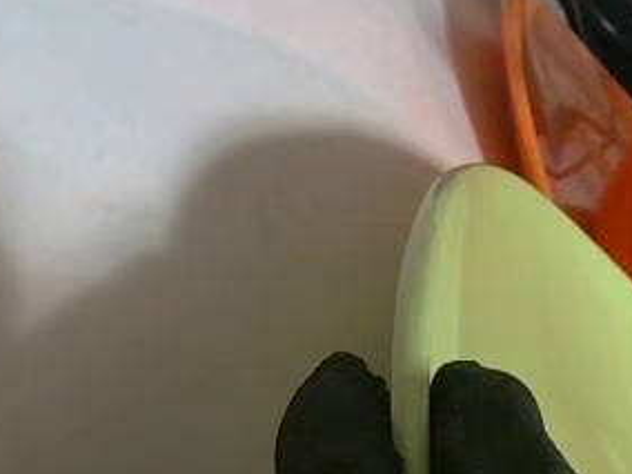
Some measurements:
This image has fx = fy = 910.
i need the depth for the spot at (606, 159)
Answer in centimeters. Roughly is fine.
approx. 32 centimeters
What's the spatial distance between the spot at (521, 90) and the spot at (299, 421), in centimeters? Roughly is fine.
approx. 20 centimeters
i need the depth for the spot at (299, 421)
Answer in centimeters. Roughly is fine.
approx. 8 centimeters
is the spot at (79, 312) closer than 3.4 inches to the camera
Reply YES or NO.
NO
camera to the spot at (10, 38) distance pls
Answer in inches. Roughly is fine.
approx. 5 inches
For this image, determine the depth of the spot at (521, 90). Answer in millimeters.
approx. 260 millimeters
